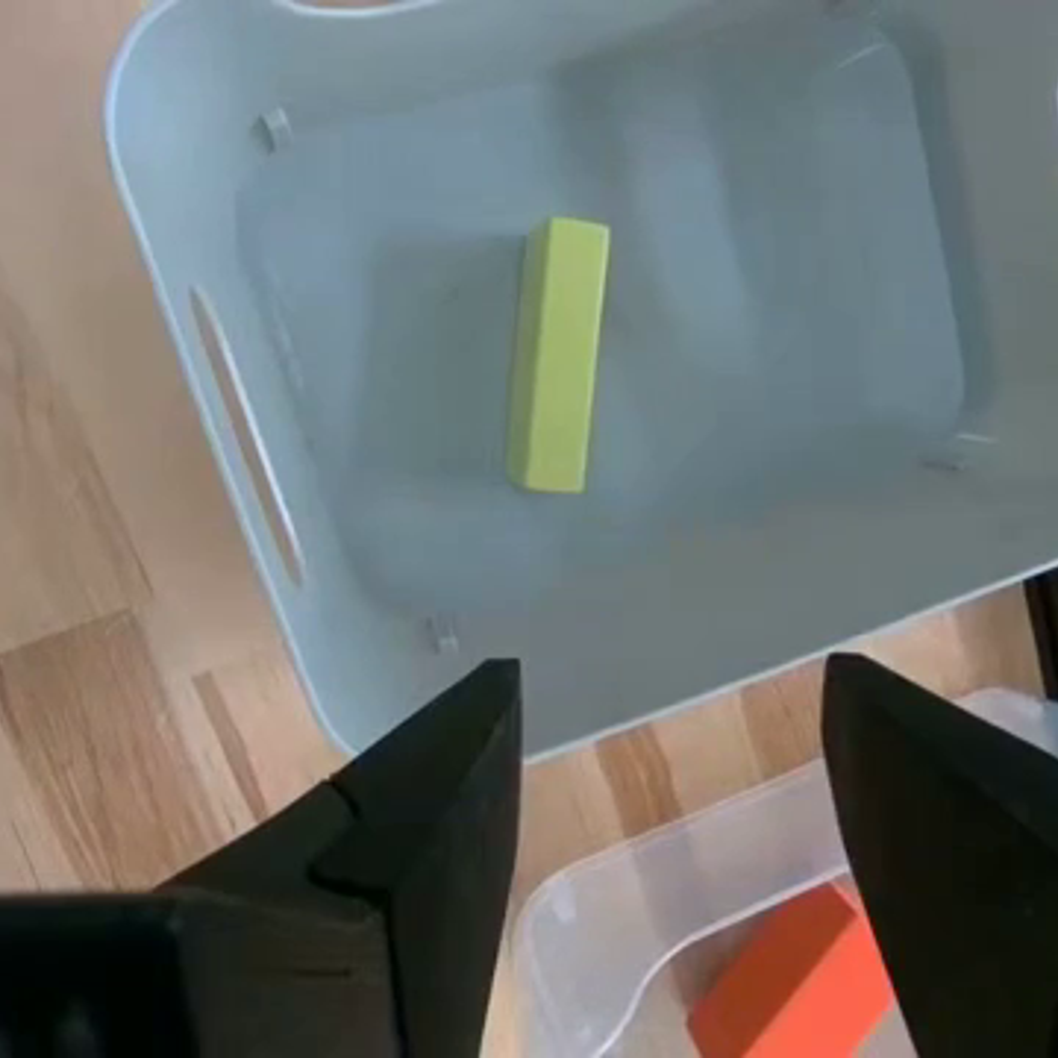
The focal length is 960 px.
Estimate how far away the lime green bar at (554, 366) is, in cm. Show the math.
Actual span ≈ 6.3 cm
Edge pixels: (542, 493), (569, 218)
Span in the image = √((569 - 542)² + (493 - 218)²) = 276 px
Depth = focal length · actual span / span in the image = 960 · 6.3 / 276 = 21.9 cm
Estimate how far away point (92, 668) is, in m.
0.23
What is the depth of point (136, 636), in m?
0.23
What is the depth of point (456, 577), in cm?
25.1
